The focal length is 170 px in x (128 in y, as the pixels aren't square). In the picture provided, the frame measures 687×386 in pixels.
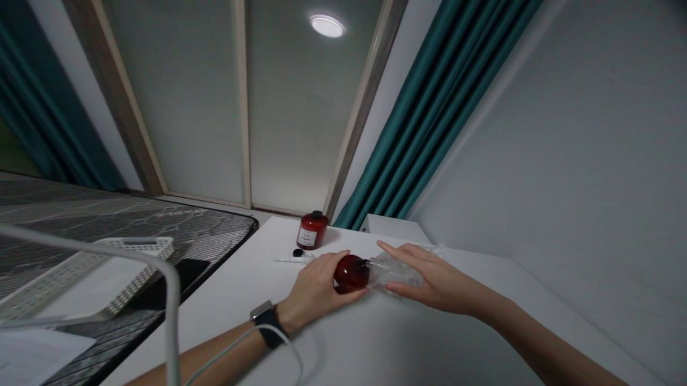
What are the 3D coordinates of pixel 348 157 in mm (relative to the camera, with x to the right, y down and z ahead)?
(37, -367, 1227)

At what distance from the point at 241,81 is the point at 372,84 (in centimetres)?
83.4

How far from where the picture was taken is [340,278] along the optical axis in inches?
11.18

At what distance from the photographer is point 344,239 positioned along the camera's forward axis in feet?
1.846

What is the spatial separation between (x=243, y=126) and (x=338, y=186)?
92.2 centimetres

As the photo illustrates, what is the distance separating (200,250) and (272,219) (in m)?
0.320

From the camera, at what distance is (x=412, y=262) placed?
0.252 m

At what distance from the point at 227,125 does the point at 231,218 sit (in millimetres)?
1030

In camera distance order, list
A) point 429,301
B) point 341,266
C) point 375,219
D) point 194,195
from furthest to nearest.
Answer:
point 194,195 → point 375,219 → point 341,266 → point 429,301

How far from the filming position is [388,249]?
0.278 metres

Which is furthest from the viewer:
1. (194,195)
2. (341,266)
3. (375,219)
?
(194,195)

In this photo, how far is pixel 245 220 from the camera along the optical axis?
827mm

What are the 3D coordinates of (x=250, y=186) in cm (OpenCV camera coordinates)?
(-91.7, -12.4, 166.6)

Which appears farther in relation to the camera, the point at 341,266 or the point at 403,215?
the point at 403,215

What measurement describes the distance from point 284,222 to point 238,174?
126.8 centimetres

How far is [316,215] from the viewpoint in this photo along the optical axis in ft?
1.447

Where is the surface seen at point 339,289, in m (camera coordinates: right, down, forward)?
(-0.006, 0.209, 0.282)

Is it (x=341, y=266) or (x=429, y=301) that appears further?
(x=341, y=266)

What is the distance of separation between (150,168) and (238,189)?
87.8 cm

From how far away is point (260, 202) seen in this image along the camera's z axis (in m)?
1.820

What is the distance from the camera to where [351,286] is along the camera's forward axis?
0.933 feet

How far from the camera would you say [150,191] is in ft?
5.787

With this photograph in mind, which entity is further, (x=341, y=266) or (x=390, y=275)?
(x=341, y=266)
